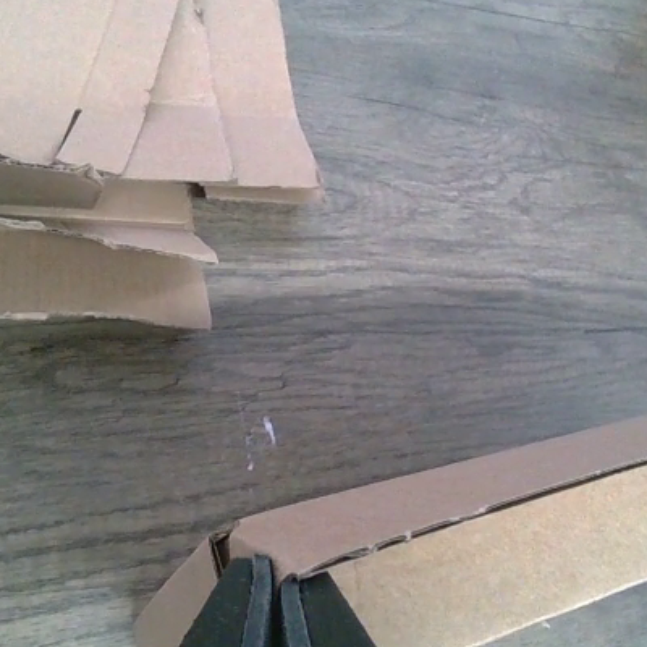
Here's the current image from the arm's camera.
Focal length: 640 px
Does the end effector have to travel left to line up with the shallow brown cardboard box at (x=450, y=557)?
No.

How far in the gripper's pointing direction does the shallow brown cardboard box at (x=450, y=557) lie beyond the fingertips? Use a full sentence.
In the gripper's forward direction, the gap from the tips to the shallow brown cardboard box at (x=450, y=557) measures 0.6 centimetres.

